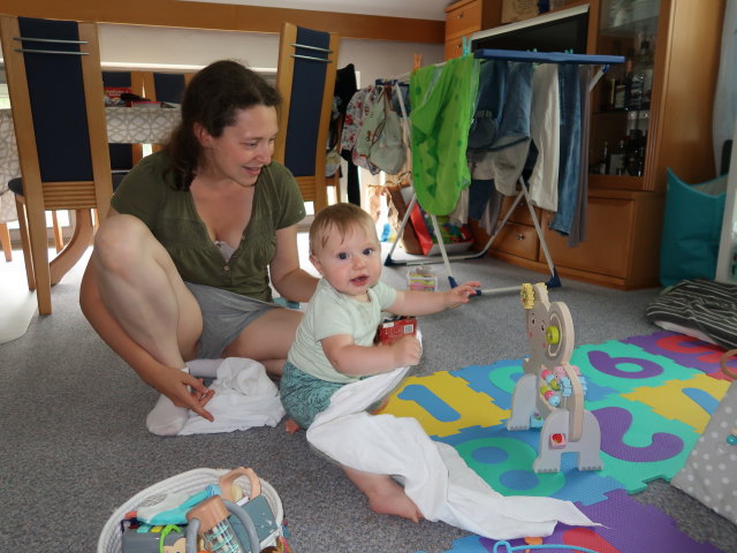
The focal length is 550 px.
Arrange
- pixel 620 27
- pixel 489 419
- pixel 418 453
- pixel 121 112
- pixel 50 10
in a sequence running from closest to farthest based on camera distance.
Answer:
pixel 418 453
pixel 489 419
pixel 121 112
pixel 620 27
pixel 50 10

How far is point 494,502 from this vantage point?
0.85 m

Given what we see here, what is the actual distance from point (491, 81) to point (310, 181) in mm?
836

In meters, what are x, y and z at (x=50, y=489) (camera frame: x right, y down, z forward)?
(-0.57, 0.38, 0.98)

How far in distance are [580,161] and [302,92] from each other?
3.69 feet

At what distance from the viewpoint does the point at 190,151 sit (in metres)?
1.19

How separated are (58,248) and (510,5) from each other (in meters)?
3.11

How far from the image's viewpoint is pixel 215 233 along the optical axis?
1283 millimetres

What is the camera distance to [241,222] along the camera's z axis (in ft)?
4.24

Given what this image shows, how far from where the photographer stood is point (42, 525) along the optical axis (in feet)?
2.89

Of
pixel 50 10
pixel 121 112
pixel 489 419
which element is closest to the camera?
pixel 489 419

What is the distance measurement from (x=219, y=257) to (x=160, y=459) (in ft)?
1.48

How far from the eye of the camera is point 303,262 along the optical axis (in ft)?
9.87

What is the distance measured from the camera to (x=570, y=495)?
94 cm

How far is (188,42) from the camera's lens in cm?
370

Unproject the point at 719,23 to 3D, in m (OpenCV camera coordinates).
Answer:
(1.44, -1.04, 2.25)

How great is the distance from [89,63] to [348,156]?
135cm

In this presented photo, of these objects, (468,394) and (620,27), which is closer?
(468,394)

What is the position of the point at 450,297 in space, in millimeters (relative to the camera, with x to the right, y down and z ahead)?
(168, 43, 1115)

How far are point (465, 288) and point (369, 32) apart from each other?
11.3 feet

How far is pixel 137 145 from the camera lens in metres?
3.13

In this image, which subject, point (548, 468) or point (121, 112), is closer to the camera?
point (548, 468)

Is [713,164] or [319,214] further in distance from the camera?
[713,164]
